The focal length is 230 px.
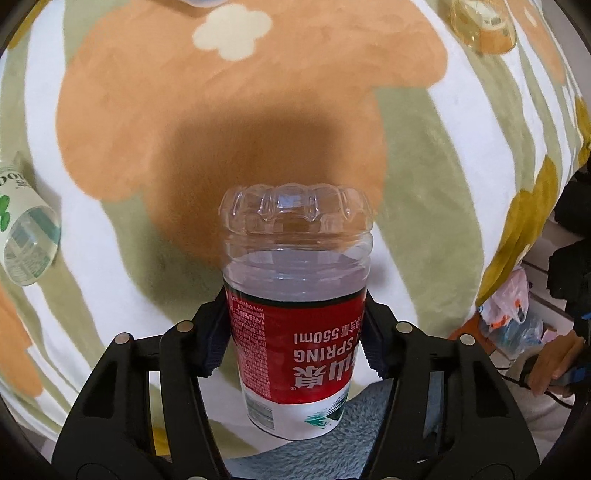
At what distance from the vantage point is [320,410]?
0.278 feet

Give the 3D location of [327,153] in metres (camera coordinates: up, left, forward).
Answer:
(0.054, -0.022, 0.147)

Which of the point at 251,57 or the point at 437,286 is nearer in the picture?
the point at 251,57

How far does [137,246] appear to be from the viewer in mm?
140

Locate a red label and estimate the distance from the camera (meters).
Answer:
(296,332), 0.077 meters

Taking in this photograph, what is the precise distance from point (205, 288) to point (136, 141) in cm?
11.9

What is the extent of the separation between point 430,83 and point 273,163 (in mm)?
160

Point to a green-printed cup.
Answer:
(26, 244)

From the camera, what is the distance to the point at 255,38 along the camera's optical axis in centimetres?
11.9

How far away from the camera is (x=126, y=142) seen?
0.401 feet

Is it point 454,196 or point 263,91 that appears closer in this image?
point 263,91

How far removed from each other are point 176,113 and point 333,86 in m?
0.111

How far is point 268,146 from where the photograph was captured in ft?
0.456

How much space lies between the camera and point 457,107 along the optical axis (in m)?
0.152

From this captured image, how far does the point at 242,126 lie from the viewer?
0.134m

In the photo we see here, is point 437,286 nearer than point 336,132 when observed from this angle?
No

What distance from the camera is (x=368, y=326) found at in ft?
0.297

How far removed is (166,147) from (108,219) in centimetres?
7.3

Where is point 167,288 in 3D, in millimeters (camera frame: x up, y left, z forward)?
(-41, 95, 150)
